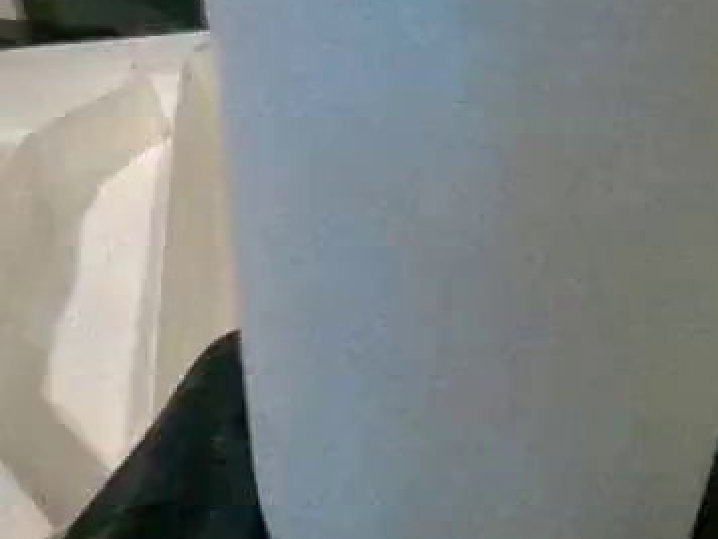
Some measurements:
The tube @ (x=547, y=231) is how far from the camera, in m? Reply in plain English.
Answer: The distance between the lens and the tube @ (x=547, y=231) is 0.048 meters.
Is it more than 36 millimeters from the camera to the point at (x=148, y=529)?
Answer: Yes
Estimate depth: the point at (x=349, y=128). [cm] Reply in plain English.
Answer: From the lens, the point at (x=349, y=128) is about 4.9 centimeters away.
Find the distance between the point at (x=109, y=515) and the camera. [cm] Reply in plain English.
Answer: In camera coordinates, the point at (x=109, y=515) has a depth of 6.6 centimeters.
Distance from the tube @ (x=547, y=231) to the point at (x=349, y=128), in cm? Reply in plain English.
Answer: Straight-line distance, the point at (x=349, y=128) to the tube @ (x=547, y=231): 1.4 centimeters.
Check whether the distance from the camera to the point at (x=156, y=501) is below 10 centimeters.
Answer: Yes
